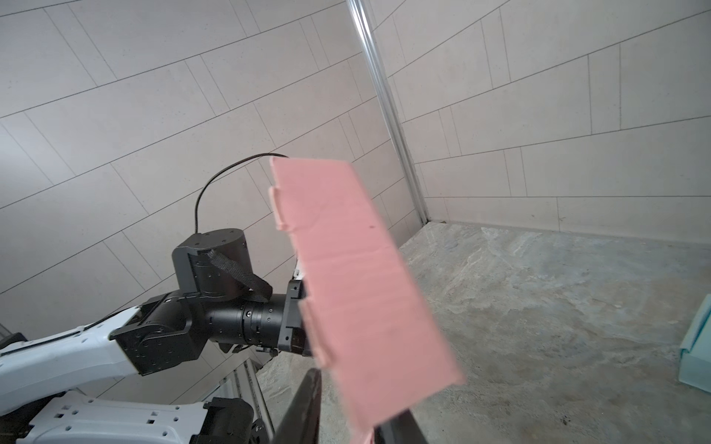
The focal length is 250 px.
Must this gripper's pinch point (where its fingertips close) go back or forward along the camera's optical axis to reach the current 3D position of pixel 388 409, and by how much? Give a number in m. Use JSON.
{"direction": "back", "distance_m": 0.029}

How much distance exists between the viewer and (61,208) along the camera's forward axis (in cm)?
48.8

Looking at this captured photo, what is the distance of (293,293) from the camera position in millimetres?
256

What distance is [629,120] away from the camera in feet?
1.411

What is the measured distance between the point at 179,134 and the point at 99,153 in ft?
0.487

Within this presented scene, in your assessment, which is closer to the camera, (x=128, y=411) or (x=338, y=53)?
(x=128, y=411)

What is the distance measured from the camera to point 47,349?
265 mm

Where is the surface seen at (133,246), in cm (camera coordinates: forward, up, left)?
(55.3, -1.4, 46.1)

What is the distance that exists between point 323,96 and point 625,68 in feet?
2.003

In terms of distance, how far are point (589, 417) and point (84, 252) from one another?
0.879 meters

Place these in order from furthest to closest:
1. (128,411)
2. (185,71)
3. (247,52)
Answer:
(247,52)
(185,71)
(128,411)

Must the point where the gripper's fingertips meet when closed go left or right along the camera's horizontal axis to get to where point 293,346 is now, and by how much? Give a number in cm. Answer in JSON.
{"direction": "left", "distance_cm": 4.5}

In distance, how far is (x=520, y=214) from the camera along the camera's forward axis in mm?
660

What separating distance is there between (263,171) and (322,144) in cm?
18.9

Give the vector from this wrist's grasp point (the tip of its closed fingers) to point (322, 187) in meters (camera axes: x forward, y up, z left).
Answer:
(0.012, 0.071, 0.007)

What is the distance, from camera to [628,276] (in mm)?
427

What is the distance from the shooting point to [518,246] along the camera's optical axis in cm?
60.1

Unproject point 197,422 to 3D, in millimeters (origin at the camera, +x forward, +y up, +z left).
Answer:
(350, -240, 203)

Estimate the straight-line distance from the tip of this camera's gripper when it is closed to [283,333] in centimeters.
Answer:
16.0

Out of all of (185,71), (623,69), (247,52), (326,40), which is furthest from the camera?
(326,40)

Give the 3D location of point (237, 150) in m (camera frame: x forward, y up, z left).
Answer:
(0.628, 0.210, 0.264)

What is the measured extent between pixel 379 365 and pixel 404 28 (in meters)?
0.813

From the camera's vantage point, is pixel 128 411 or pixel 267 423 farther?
pixel 267 423

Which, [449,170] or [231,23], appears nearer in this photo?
[231,23]

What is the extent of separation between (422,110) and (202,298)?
72.7cm

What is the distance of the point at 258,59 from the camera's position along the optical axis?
624mm

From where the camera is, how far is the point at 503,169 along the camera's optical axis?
0.637 meters
